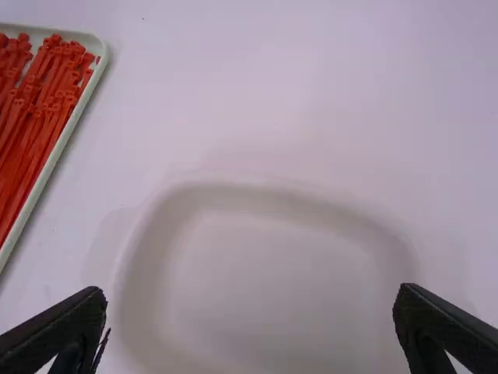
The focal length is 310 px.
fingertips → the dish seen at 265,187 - 0.121 m
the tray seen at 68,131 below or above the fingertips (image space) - above
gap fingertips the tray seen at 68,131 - 0.264 m
